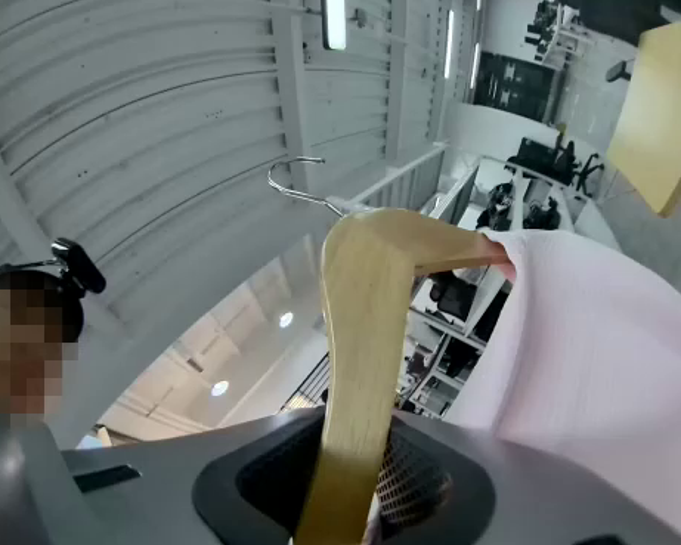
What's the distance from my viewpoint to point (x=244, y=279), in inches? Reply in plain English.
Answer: Point (x=244, y=279) appears at a camera distance of 70.0 inches.
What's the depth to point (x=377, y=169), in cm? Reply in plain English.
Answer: Point (x=377, y=169) appears at a camera distance of 302.4 centimetres.
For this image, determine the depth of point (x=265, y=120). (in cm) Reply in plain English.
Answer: Point (x=265, y=120) is at a depth of 158.2 centimetres.
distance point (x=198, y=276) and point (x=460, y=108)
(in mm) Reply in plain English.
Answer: In the real scene, point (x=198, y=276) and point (x=460, y=108) are separated by 5540 millimetres, point to point.
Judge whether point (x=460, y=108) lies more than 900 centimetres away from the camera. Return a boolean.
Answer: false
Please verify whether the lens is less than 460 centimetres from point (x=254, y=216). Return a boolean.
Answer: true
